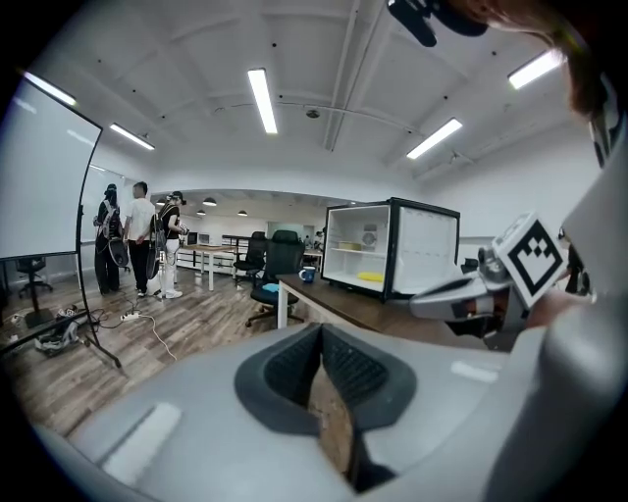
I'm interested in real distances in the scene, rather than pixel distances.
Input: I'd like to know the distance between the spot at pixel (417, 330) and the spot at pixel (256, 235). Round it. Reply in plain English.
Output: Straight-line distance, the spot at pixel (417, 330) to the spot at pixel (256, 235): 3.3 metres.
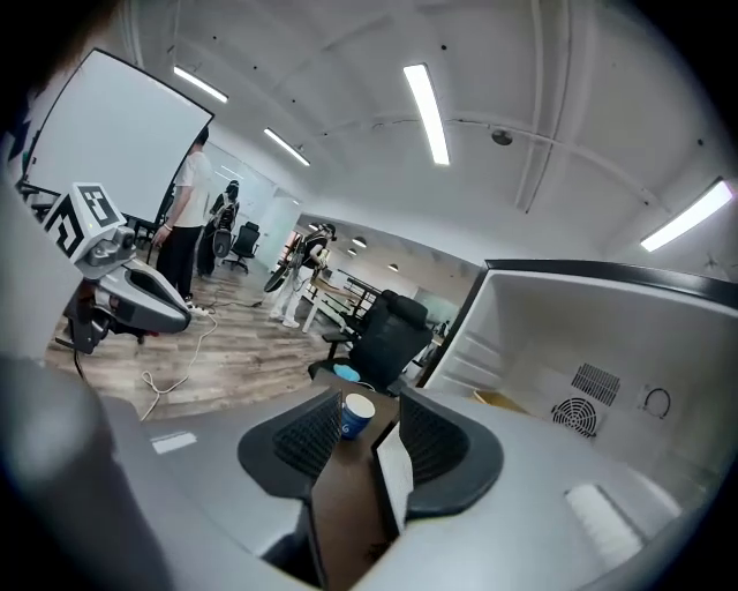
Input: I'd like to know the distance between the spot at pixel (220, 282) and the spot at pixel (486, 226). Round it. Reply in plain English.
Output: Straight-line distance, the spot at pixel (220, 282) to the spot at pixel (486, 226): 4.6 metres.
